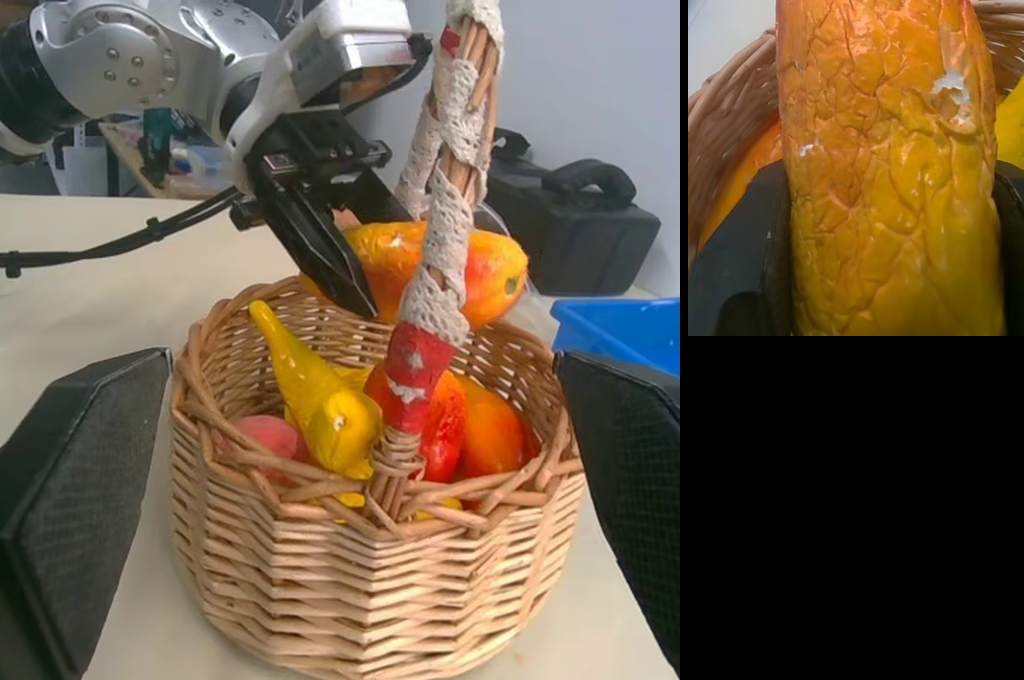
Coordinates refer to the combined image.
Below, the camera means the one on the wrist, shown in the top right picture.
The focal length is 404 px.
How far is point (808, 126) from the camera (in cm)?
7.2
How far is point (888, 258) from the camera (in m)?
0.061
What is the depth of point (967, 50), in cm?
7.5
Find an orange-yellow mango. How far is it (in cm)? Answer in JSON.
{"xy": [886, 157], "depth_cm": 6.6}
